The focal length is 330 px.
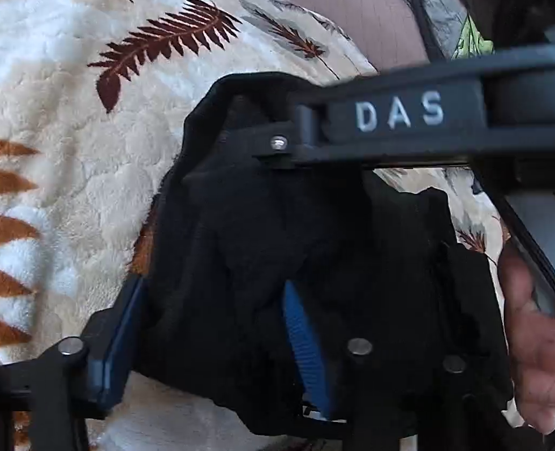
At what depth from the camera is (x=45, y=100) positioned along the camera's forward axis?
113 mm

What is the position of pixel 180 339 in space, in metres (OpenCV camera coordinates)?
(-0.032, 0.041, 0.107)

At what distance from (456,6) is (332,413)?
2.560 feet

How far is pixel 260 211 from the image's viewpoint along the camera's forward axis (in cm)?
13.3

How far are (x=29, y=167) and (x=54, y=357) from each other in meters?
0.08

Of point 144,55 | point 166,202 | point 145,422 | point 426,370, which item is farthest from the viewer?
point 144,55

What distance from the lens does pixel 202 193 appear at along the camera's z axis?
12.5 cm

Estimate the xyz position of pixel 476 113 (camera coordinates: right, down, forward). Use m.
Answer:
(0.038, -0.019, 0.050)

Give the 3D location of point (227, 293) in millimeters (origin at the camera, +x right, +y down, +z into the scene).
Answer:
(-18, 26, 122)

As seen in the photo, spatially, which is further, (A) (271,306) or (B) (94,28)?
(B) (94,28)

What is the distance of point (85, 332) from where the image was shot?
7.7cm

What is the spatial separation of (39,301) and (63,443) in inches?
2.57

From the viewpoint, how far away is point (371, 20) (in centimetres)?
57.0

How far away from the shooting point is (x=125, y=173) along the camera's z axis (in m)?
0.13

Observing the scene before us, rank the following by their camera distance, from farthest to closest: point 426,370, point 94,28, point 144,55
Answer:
1. point 144,55
2. point 94,28
3. point 426,370

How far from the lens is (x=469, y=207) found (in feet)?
1.63

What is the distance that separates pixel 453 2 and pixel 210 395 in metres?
0.79

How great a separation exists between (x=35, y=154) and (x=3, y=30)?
9.0 cm

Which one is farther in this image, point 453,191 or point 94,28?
point 453,191

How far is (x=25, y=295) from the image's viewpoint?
0.281 ft

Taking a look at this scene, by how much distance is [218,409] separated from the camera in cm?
11.8

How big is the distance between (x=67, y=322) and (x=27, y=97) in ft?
0.32

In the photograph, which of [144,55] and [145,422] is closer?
[145,422]
